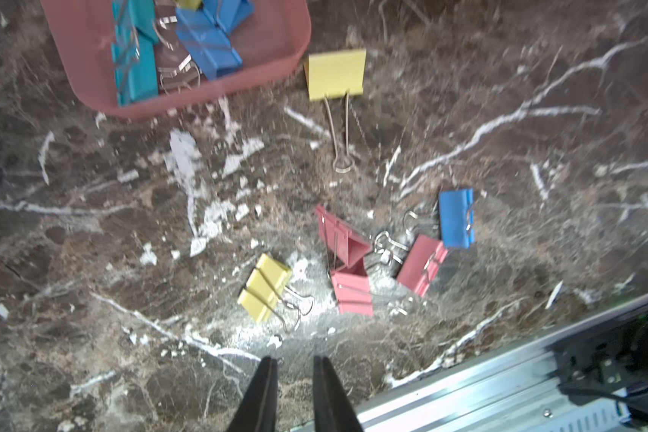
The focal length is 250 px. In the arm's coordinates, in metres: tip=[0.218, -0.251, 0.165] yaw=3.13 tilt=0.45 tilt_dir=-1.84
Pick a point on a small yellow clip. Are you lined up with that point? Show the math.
Small yellow clip: pixel (264, 286)
Where the gripper would land: (277, 278)
Offset right in the image ≈ -0.011 m
Offset up in the image ≈ -0.007 m
Image right, in the arm's axes = (cos(yaw), sin(yaw)) = (cos(3.13), sin(3.13)) = (-1.000, 0.012)
Image up, in the arm's axes = (-sin(yaw), cos(yaw)) = (-0.012, -1.000)
Move = offset right * image right + offset up * image up = -0.011 * (-1.000, 0.012) + (-0.007) * (-0.012, -1.000) = (0.011, 0.007) m
New position = tip + move = (0.218, -0.251) + (0.011, 0.007) = (0.229, -0.244) m
Distance to move = sqrt(0.011^2 + 0.007^2) = 0.013 m
Lined up (within 0.02 m)? 0.013 < 0.02, so yes
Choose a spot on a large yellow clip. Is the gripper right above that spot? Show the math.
Large yellow clip: pixel (336, 74)
Where the gripper would land: (277, 278)
Offset right in the image ≈ 0.054 m
Offset up in the image ≈ 0.171 m
Image right, in the arm's axes = (cos(yaw), sin(yaw)) = (cos(3.13), sin(3.13)) = (-1.000, 0.012)
Image up, in the arm's axes = (-sin(yaw), cos(yaw)) = (-0.012, -1.000)
Move = offset right * image right + offset up * image up = 0.054 * (-1.000, 0.012) + 0.171 * (-0.012, -1.000) = (-0.056, -0.170) m
New position = tip + move = (0.218, -0.251) + (-0.056, -0.170) = (0.162, -0.421) m
Distance to move = sqrt((-0.056)^2 + (-0.170)^2) = 0.179 m
Lined up (within 0.02 m)? 0.179 >= 0.02, so no
